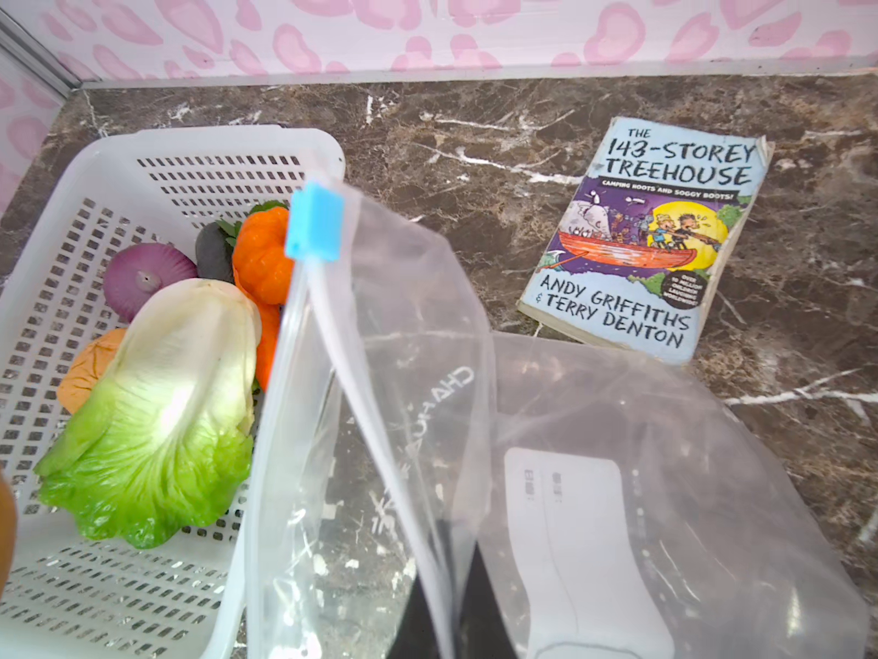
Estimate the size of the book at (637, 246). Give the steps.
Actual size ≈ 20.0 cm
Edges: (599, 344), (685, 129)
Apparent size = √((685 - 599)² + (344 - 129)²) = 232 px
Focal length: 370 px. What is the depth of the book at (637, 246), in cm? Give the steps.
Depth = focal length · actual size / apparent size = 370 · 20.0 / 232 = 31.9 cm
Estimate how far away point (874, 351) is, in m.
0.27
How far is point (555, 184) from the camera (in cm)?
35.9
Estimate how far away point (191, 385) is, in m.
0.24
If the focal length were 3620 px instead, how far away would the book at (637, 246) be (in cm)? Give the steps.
Depth = focal length · actual size / apparent size = 3620 · 20.0 / 232 = 312.1 cm
